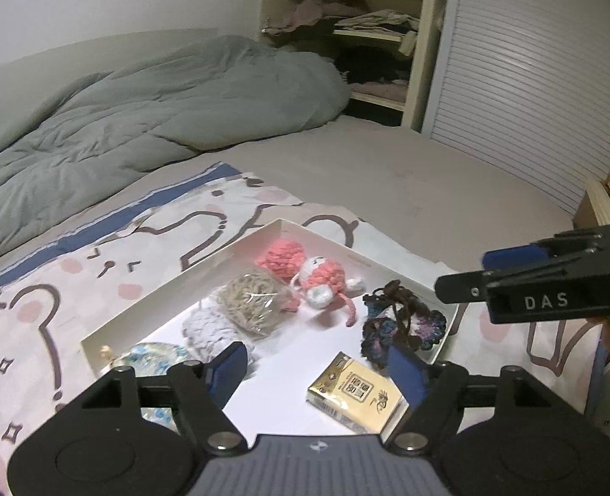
Query: How much more distant from the viewpoint is the spot at 452,238 than the spot at 318,443 in centimeters? Digits only.
Result: 49.8
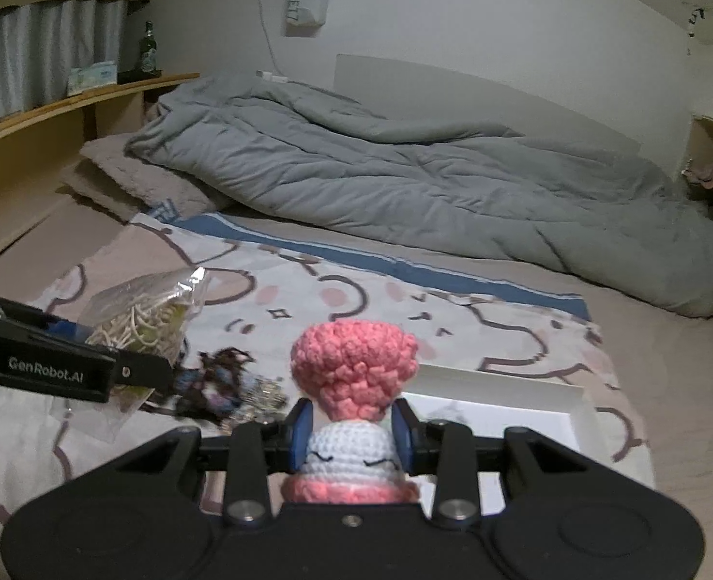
Query: How much more distant from the viewpoint is the spot at 644,303 than the spot at 116,340 in centimeters? Digits only.
Result: 55.9
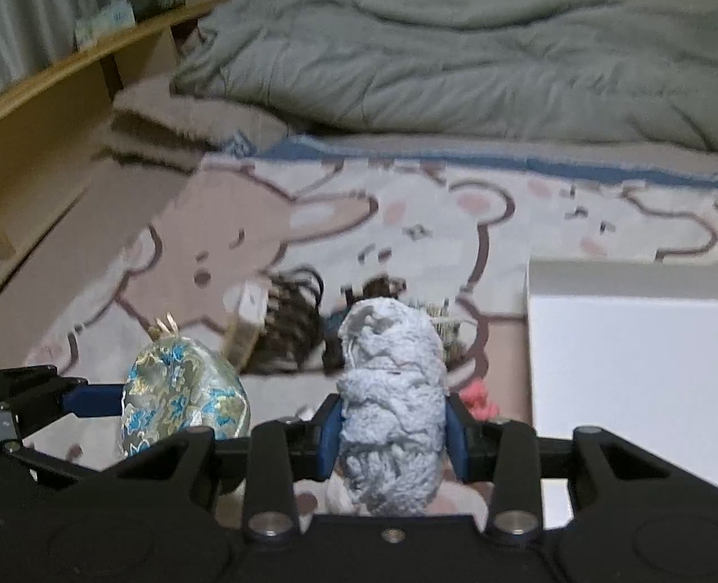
Query: How much more distant from the viewpoint is the spot at 100,140 than the spot at 331,257 in centimeters? Digits only.
Result: 32.6
